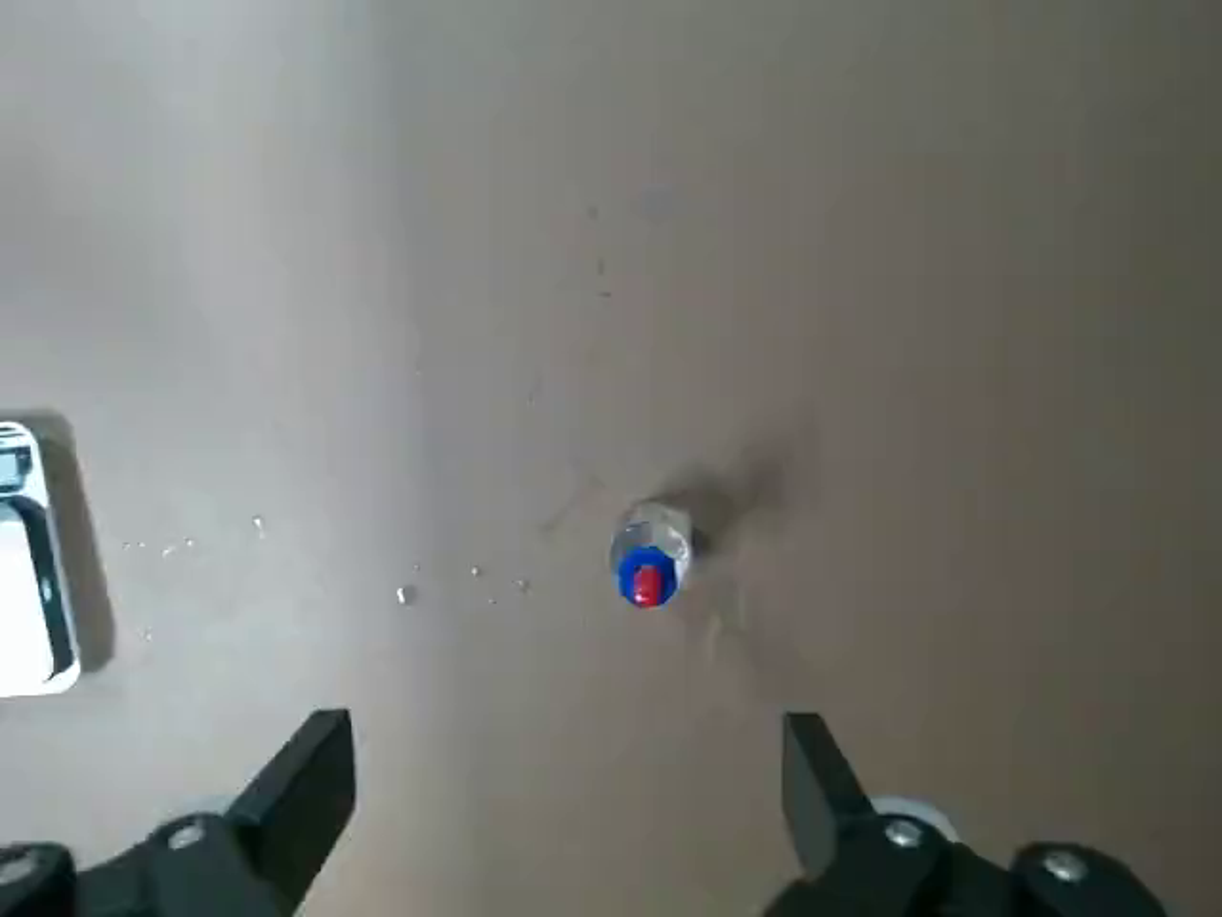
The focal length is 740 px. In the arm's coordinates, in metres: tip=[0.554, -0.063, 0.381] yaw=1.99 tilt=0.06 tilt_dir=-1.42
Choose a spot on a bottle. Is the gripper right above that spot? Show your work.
Bottle: pixel (652, 549)
Spot straight below the gripper: (636, 486)
Offset right in the picture ≈ 0.013 m
Offset up in the picture ≈ -0.023 m
Picture right, in the arm's axes = (cos(yaw), sin(yaw)) = (cos(1.99), sin(1.99)) = (-0.407, 0.913)
Picture up, in the arm's axes = (-sin(yaw), cos(yaw)) = (-0.913, -0.407)
Move = offset right × picture right + offset up × picture up = 0.013 × (-0.407, 0.913) + (-0.023) × (-0.913, -0.407) = (0.016, 0.021) m
Goal = tip + move = (0.554, -0.063) + (0.016, 0.021) = (0.570, -0.042) m
Length of the move = √(0.016² + 0.021²) = 0.026 m
Lined up (within 0.02 m)? 0.026 ≥ 0.02, so no
